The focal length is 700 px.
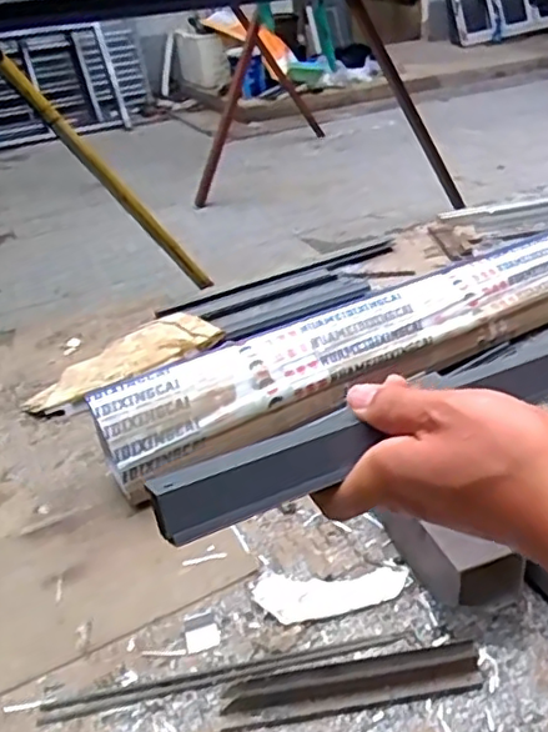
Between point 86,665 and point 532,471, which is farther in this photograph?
point 86,665

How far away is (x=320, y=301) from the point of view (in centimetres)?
122.2

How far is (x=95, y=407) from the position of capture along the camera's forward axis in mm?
870

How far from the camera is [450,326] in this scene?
3.262 ft

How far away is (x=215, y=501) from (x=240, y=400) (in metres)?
0.538

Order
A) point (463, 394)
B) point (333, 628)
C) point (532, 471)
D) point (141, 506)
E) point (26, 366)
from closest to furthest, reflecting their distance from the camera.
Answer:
1. point (532, 471)
2. point (463, 394)
3. point (333, 628)
4. point (141, 506)
5. point (26, 366)

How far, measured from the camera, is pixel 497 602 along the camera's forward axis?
69.4 centimetres

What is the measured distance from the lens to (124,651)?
2.345 ft

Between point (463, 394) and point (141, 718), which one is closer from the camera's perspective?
point (463, 394)

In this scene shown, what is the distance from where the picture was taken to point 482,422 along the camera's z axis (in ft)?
1.041

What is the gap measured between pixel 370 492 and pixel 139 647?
0.454m

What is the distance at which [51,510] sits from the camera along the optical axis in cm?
89.6

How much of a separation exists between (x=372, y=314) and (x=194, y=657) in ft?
1.646

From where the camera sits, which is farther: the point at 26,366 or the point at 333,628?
the point at 26,366

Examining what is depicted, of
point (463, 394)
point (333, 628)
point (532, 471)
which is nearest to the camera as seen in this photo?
point (532, 471)

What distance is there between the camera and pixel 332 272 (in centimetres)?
130.9

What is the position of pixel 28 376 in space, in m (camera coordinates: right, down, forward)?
(-0.386, 0.016, 1.188)

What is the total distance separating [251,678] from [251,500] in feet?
1.284

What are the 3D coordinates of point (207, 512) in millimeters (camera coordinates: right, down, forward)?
(-30, 70, 345)

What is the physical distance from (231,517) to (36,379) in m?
0.898

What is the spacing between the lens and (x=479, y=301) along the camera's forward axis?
3.369ft

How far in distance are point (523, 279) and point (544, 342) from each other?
10.9cm

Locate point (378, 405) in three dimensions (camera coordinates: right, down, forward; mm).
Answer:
(56, 21, 366)
